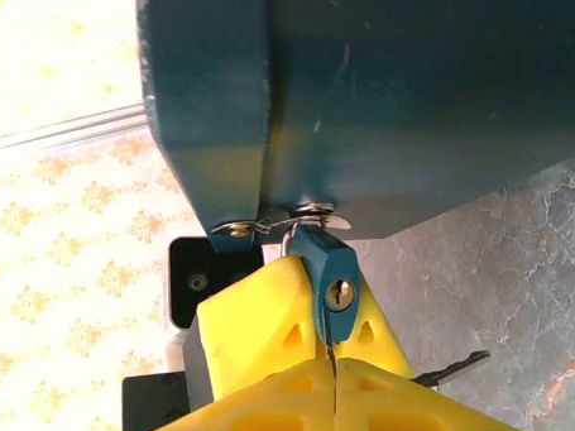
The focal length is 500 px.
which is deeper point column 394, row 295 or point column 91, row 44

Point column 91, row 44

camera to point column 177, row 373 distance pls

About 18.6 cm

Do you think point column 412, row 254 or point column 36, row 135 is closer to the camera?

Point column 412, row 254

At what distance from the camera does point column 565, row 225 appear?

About 14.5 cm

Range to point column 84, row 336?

About 76.8 cm

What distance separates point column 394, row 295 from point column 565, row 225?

About 20.5 cm

